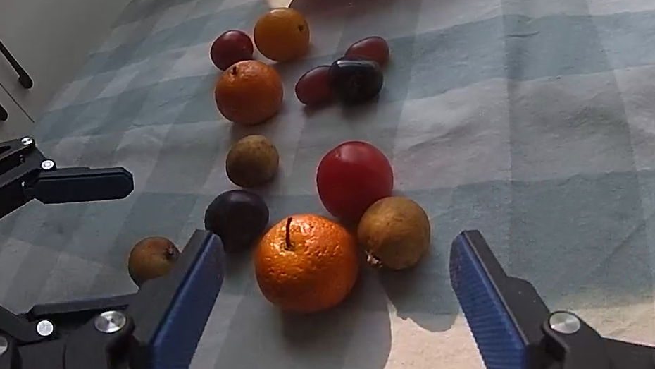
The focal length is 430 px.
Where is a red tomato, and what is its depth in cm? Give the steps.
Pixel: (353, 176)
Endpoints: (322, 201), (384, 155)
Span in the image = sqrt((384 - 322)^2 + (201 - 155)^2) = 77 px
Physical span ≈ 3.1 cm
Distance from the camera = focal length * physical span / span in the image = 430 * 3.1 / 77 = 17.3 cm
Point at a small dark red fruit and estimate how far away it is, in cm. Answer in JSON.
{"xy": [232, 48], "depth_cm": 29.6}
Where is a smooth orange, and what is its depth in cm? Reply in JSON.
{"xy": [306, 261], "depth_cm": 14.2}
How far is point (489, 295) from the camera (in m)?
0.089
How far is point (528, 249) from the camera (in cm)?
13.9
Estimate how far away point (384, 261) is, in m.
0.145
